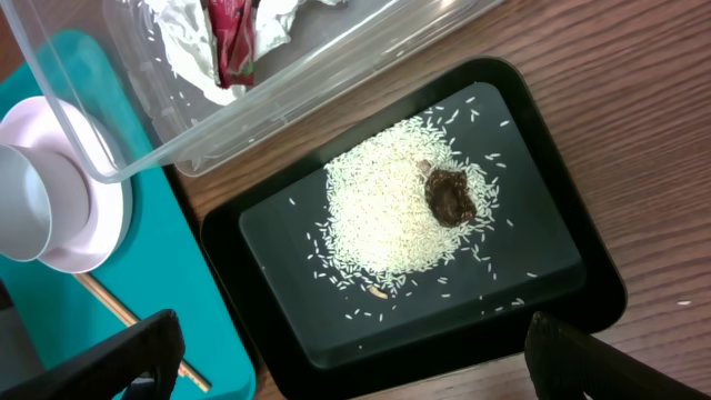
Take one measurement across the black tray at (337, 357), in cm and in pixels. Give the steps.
True span ≈ 27.8 cm
Edges: (250, 335), (569, 178)
Apparent span = √((569 − 250)² + (335 − 178)²) = 356 px
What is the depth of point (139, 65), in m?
0.329
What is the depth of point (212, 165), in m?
0.324
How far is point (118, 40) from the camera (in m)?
0.332
